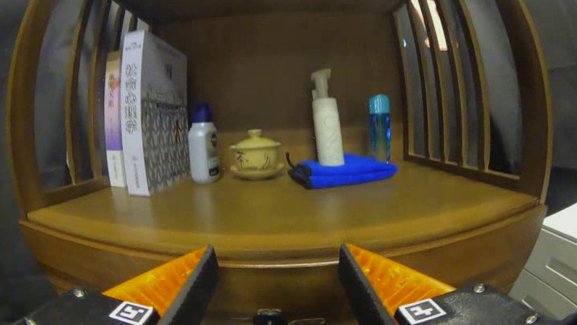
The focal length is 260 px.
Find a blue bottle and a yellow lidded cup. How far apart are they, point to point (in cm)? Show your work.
Blue bottle: pixel (379, 127), depth ~ 41.4 cm
Yellow lidded cup: pixel (256, 154), depth ~ 38.4 cm
Offset across the image ~ 20.6 cm
Depth offset = 41.4 - 38.4 = 3.0 cm
Straight-line distance = sqrt(offset across the image**2 + depth offset**2) = sqrt(20.6**2 + 3.0**2) = 20.8 cm
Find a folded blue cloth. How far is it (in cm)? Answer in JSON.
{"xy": [346, 171], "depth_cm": 34.0}
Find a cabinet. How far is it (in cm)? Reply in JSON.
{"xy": [76, 252], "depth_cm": 15.5}
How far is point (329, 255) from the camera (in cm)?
15.9
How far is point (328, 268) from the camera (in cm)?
14.8
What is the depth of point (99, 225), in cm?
19.5
